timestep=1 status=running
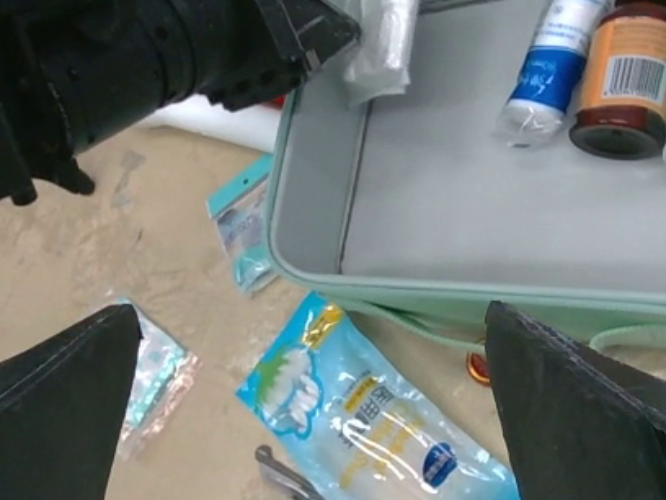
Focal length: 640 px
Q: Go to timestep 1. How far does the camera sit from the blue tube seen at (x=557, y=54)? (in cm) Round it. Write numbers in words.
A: Thirty-five centimetres.
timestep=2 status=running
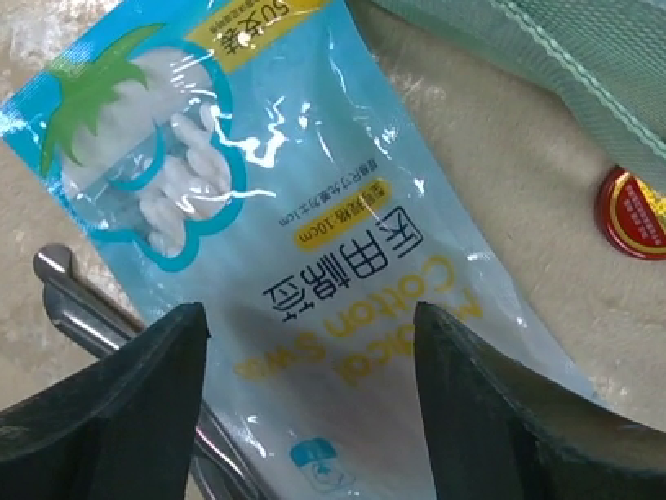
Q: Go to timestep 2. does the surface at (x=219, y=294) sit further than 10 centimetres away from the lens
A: Yes.
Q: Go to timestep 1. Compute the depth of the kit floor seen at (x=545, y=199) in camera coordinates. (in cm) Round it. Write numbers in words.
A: Thirty-six centimetres.
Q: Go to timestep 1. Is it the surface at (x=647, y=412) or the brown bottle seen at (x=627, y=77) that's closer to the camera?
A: The surface at (x=647, y=412).
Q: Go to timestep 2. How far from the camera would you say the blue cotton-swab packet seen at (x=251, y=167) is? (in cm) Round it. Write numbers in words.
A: Fifteen centimetres.
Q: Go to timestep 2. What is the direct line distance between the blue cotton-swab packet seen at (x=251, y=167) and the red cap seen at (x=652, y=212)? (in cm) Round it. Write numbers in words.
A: Ten centimetres.
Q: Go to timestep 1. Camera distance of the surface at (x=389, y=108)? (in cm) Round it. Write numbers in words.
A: Forty-four centimetres.
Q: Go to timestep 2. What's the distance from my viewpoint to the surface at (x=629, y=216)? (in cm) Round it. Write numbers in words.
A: Fifteen centimetres.
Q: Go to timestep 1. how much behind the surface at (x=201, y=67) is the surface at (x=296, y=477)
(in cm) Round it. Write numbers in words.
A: Eleven centimetres.
